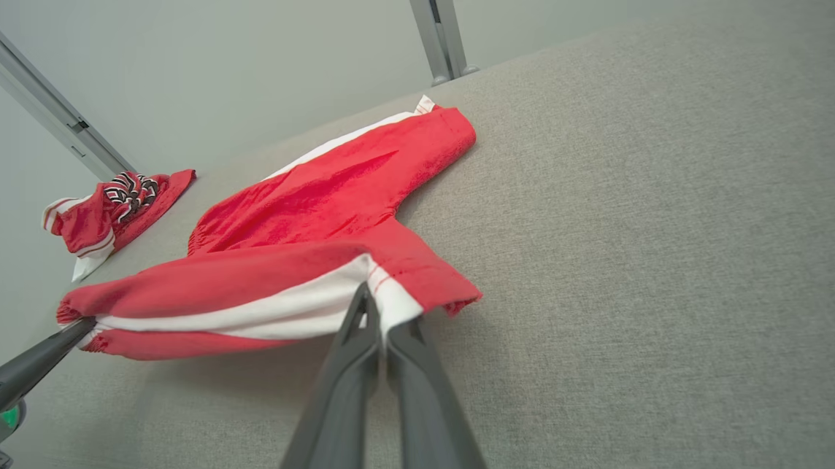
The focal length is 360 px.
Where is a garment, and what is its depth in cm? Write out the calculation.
Position in the image: (98, 221)
Edge pixels: (101, 183), (139, 233)
Span in pixels = sqrt((139 - 101)^2 + (233 - 183)^2) = 63 px
Actual span: about 9.2 cm
Distance from the camera = focal length * actual span / span in pixels = 360 * 9.2 / 63 = 52.6 cm
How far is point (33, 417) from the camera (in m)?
0.391
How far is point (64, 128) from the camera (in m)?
0.981
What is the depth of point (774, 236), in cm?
18.7
